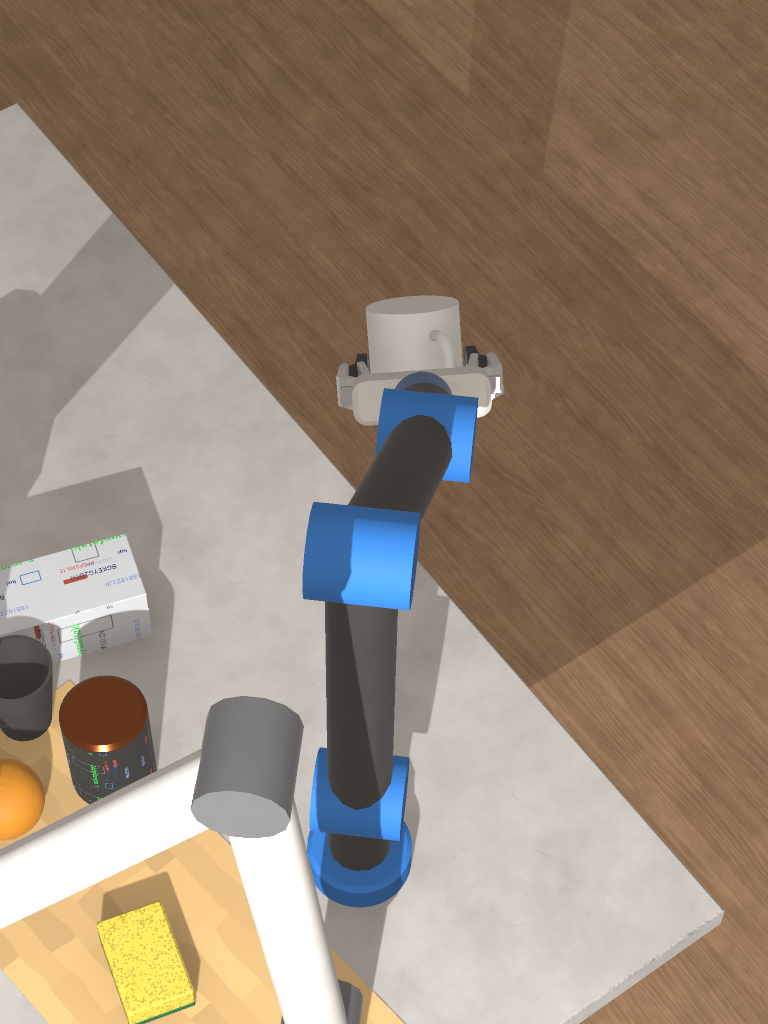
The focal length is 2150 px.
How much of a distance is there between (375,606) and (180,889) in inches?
18.44

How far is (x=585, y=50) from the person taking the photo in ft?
11.423

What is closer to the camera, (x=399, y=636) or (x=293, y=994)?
(x=293, y=994)

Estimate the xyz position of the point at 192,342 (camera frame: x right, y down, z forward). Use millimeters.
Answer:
(-193, -171, 2169)

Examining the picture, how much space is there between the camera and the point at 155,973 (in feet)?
5.715

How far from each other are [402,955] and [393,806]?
16.0 centimetres

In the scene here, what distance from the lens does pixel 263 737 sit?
1232 millimetres

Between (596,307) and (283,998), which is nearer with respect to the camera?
(283,998)

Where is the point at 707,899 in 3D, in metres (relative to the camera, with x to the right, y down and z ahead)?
(0.274, 0.328, 1.819)

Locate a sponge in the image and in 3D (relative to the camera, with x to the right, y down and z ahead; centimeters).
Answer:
(146, 963), at (-19.3, 36.7, 174.7)

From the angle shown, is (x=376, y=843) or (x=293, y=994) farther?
(x=376, y=843)

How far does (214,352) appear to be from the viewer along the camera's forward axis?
2.161 m

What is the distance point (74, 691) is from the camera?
1.801 metres

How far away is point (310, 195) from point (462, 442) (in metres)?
1.718

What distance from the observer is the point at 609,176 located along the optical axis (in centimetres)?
331.8

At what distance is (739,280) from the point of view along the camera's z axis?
3.197 metres

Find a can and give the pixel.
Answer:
(106, 736)

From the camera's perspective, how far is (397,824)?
1.705 meters

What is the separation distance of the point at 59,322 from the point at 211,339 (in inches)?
6.16
